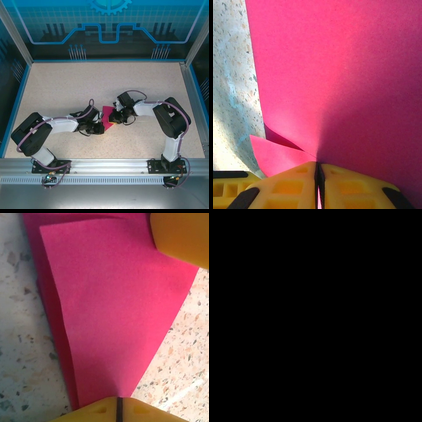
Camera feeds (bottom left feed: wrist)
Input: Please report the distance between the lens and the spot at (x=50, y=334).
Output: It's roughly 0.075 metres from the lens.
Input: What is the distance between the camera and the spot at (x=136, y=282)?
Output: 0.084 metres or so.
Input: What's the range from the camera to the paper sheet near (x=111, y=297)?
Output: The camera is 0.081 metres from the paper sheet near (x=111, y=297).
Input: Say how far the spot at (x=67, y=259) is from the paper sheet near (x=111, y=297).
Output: That's roughly 0.020 metres.
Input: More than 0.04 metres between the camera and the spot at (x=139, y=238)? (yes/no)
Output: yes
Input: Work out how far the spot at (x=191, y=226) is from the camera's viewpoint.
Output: It's 0.066 metres away.
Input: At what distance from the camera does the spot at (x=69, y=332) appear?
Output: The camera is 0.077 metres from the spot at (x=69, y=332).
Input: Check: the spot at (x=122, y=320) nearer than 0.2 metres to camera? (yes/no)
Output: yes
